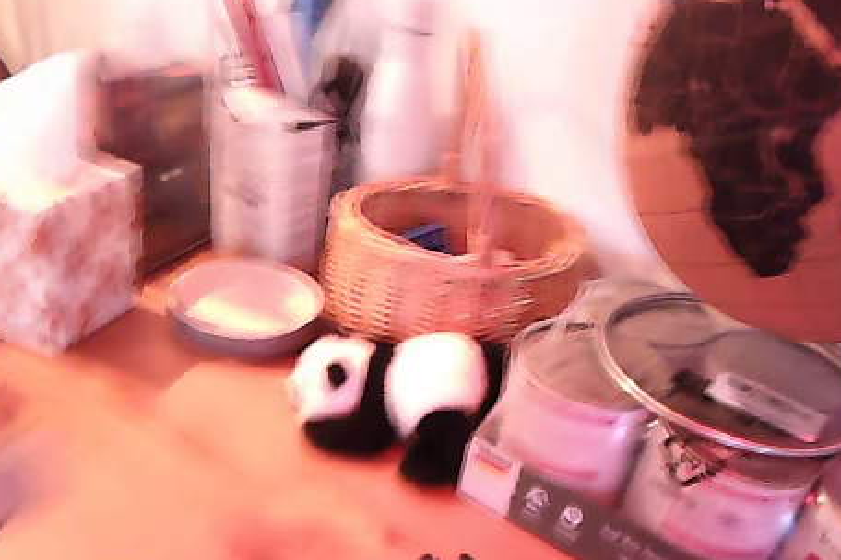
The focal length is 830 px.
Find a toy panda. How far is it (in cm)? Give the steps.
Pixel: (366, 396)
Endpoints: (298, 361), (480, 422)
Size in pixels = √((480 − 298)² + (422 − 361)²) = 192 px
Real size ≈ 14.4 cm
Depth = focal length × real size / size in pixels = 830 × 14.4 / 192 = 62.2 cm
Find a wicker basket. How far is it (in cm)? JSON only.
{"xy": [508, 273], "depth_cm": 63.5}
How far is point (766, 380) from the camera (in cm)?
57.1
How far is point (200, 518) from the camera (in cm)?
53.9
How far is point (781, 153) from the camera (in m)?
0.399
